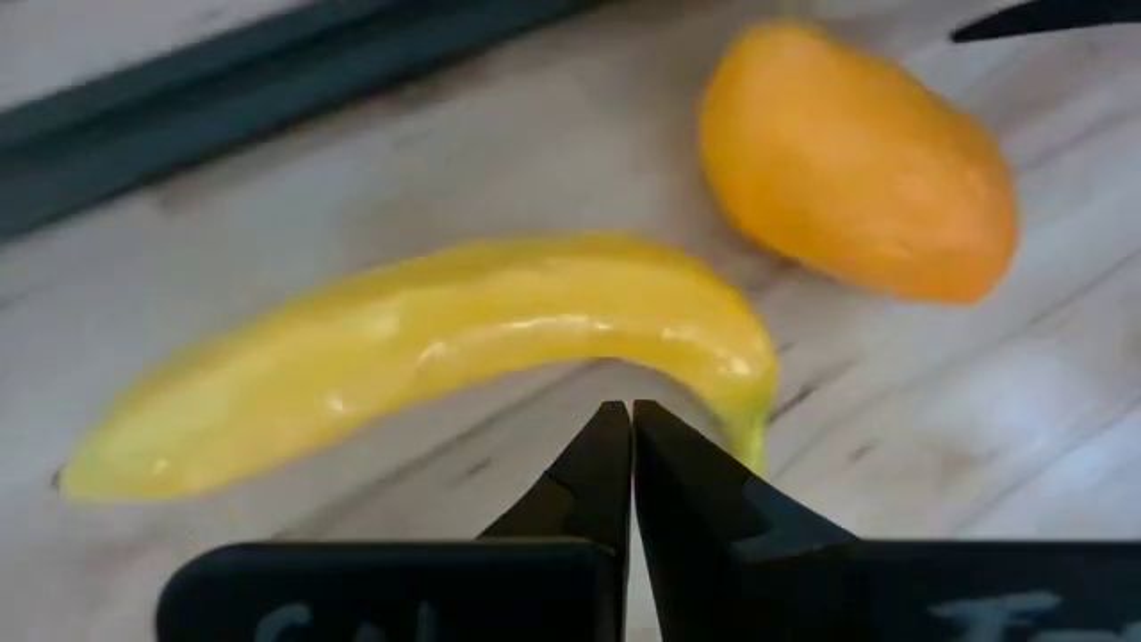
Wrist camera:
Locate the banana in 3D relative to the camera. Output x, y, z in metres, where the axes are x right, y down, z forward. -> (-0.019, -0.004, 0.128)
